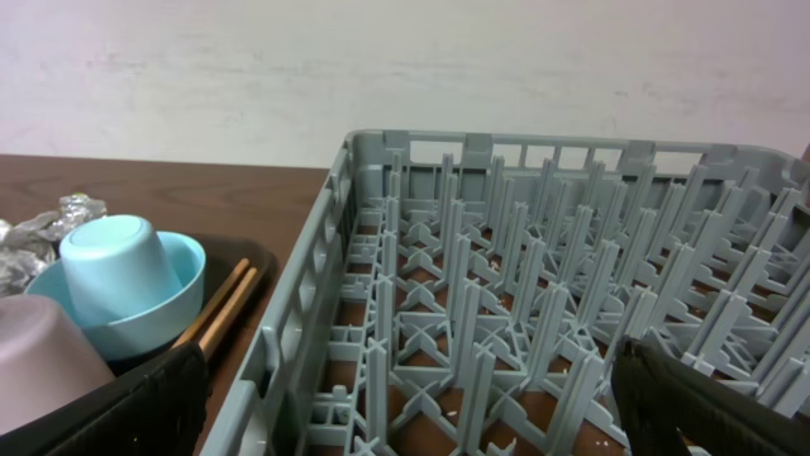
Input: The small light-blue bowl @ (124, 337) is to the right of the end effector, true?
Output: No.
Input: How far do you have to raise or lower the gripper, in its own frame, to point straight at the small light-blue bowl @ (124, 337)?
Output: It's 115 millimeters down in the gripper's frame.
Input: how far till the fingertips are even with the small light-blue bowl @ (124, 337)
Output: Looks like 150 millimeters.
